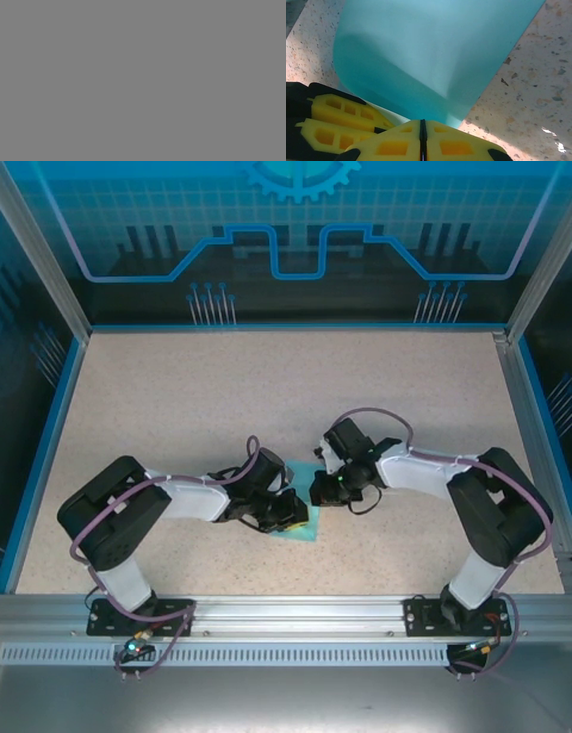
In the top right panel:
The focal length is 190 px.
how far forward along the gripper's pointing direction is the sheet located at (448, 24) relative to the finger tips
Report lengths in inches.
0.8 inches
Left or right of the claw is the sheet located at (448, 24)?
right
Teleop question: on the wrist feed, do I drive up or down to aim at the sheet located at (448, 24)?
up
